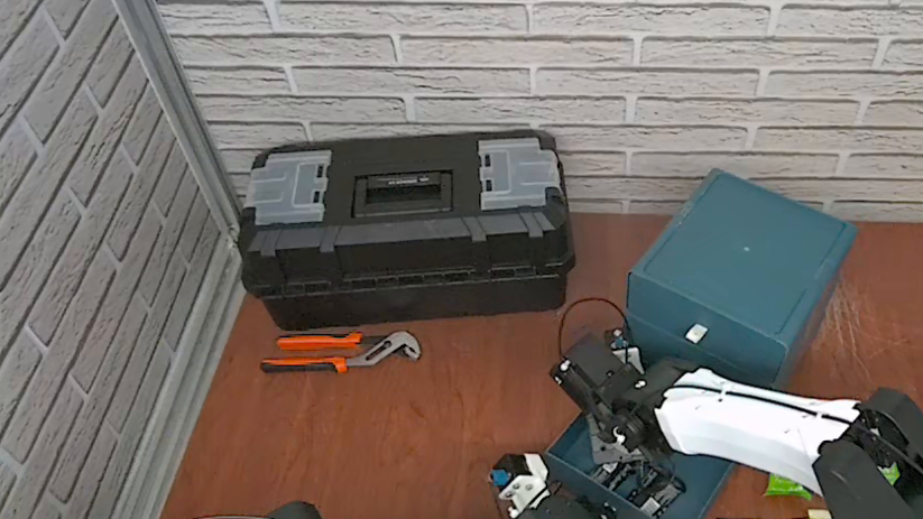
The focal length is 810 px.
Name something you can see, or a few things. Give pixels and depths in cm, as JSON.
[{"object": "teal drawer cabinet", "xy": [740, 275], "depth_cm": 87.8}, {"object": "black plastic toolbox", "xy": [387, 229], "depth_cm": 98.7}, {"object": "orange handled groove pliers", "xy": [354, 348], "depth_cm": 107.3}]
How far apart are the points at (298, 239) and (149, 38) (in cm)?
31.7
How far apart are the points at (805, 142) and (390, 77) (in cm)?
58.5
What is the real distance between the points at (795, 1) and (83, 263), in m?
0.883
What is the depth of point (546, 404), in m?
1.036
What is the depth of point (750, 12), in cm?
100.7
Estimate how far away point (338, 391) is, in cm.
104.5
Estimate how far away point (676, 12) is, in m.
1.007
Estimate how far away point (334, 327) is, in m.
1.086
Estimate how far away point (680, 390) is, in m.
0.709
